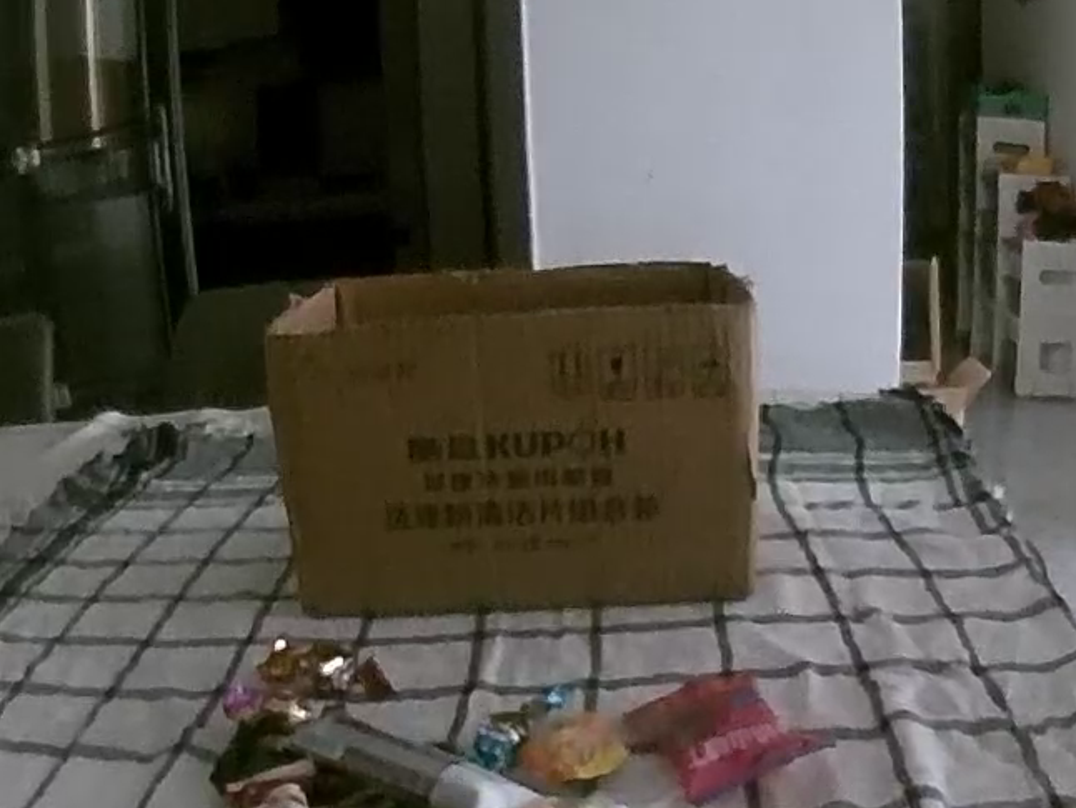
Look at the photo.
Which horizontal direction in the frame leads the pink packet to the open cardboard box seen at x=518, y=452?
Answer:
left
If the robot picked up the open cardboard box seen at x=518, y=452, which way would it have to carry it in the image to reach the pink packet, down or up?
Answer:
down
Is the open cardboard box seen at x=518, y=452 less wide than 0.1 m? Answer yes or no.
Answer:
no
